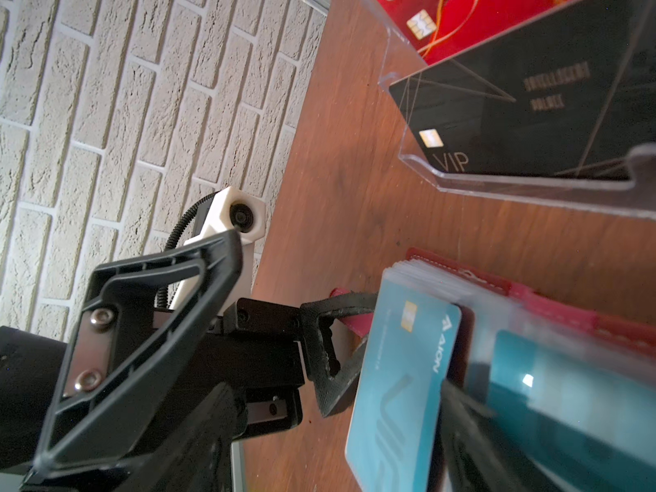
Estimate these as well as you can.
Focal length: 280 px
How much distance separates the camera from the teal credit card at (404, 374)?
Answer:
11 cm
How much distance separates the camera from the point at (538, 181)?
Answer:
9 cm
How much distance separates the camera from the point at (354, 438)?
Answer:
14 cm
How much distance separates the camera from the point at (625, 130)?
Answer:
6 cm
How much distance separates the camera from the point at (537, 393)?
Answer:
7 cm
